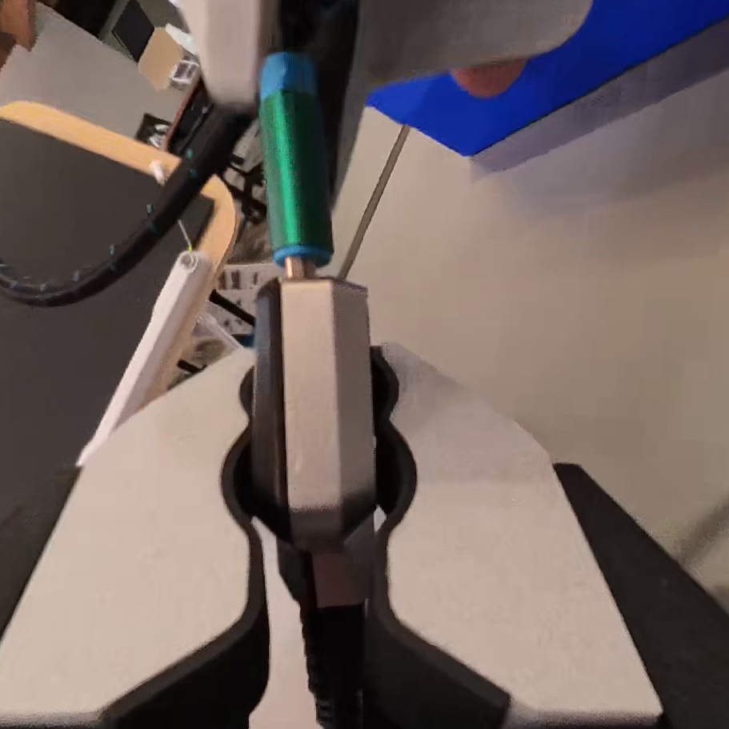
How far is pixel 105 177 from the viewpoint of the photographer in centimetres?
48.7

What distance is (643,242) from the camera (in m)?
0.276

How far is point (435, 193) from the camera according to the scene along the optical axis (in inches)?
19.16

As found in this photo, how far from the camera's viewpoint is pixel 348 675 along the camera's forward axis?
0.343 ft

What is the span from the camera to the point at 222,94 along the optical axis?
0.288 feet

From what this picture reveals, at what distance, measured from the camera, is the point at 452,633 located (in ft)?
0.226

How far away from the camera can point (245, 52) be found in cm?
8.5

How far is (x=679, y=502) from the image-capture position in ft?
0.676

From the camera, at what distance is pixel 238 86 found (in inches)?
3.42
